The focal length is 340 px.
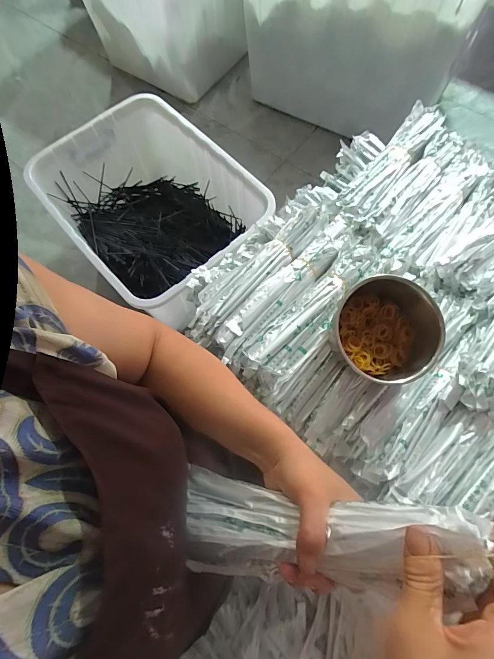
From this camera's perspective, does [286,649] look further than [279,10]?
No

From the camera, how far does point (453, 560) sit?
192 millimetres

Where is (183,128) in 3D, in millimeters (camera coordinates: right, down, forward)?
(-209, -668, 1142)

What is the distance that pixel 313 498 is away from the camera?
25.1cm

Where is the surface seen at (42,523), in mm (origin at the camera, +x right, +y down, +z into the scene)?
(-105, 99, 176)

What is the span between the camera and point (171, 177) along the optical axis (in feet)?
4.601

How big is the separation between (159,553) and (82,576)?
0.172 ft

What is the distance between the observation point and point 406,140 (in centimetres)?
60.3

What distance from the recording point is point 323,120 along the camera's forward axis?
184.0 cm

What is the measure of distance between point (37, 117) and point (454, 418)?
6.914 ft

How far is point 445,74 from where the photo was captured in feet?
4.306

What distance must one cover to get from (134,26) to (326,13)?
0.874 m

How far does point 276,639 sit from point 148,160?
5.279ft

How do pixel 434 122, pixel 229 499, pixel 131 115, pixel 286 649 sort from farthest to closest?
pixel 131 115
pixel 286 649
pixel 434 122
pixel 229 499

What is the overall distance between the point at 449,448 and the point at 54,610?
45.1cm

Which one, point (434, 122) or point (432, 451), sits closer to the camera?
point (432, 451)

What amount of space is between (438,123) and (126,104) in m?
0.993

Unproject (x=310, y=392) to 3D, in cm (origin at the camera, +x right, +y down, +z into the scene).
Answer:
(8.9, 8.8, 48.6)

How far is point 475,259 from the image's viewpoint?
19.46 inches

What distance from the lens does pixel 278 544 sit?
0.259m

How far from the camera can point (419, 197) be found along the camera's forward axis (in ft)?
1.889

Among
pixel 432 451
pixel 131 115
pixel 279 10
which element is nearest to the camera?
pixel 432 451

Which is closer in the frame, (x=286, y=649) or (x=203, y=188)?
(x=286, y=649)
